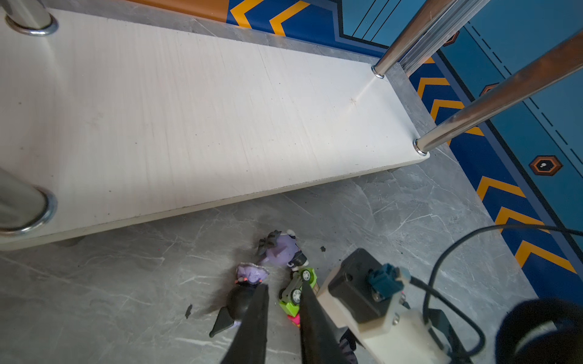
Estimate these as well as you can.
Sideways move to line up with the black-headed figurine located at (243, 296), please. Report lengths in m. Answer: About 0.036 metres left.
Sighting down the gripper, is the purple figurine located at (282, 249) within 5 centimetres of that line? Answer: No.
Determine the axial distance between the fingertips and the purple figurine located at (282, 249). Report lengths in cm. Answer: Roughly 9.9 centimetres.
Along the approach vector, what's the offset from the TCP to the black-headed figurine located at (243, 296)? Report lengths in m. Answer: Something like 0.062 metres.
